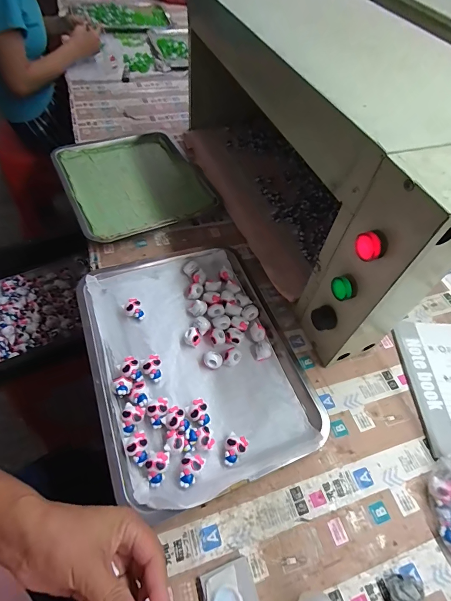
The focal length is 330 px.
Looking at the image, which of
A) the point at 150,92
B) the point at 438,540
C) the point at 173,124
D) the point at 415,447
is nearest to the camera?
the point at 438,540

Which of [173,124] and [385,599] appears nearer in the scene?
[385,599]

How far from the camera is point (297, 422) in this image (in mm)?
417

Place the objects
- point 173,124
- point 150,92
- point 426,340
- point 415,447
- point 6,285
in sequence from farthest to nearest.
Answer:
point 150,92
point 173,124
point 6,285
point 426,340
point 415,447

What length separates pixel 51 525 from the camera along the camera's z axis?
0.259 m

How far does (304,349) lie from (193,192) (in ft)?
1.218

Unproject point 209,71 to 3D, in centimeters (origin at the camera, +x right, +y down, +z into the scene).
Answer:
(-3.7, -52.0, 74.9)

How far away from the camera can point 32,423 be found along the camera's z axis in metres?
0.764

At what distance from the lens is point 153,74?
1.061m

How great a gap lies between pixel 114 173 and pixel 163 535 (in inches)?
25.83

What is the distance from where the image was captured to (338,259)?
0.384 m

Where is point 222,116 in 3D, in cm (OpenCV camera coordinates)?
(-0.8, -45.6, 81.9)

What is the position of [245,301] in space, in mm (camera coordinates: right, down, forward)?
(30, 2, 500)

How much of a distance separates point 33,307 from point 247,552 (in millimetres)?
640

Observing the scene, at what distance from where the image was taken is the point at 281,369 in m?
0.468

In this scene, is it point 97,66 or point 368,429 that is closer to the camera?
point 368,429

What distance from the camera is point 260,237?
60.6 cm

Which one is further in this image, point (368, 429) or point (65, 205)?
point (65, 205)

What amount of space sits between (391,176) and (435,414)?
1.082 feet

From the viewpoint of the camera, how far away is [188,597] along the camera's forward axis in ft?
1.043

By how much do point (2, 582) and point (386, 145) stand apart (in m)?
0.583

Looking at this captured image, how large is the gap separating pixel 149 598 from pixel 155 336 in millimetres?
286

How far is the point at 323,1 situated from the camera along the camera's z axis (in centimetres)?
66.9
